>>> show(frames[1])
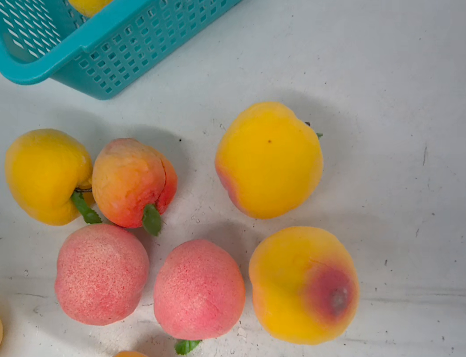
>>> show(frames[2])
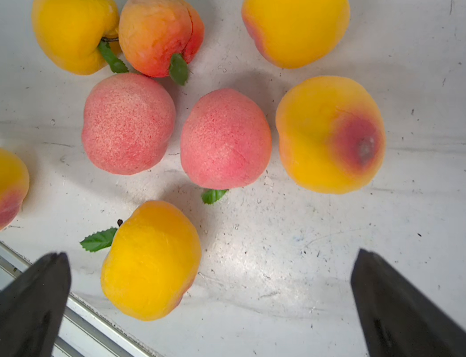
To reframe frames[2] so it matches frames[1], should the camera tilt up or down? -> up
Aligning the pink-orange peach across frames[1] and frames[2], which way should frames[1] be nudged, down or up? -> up
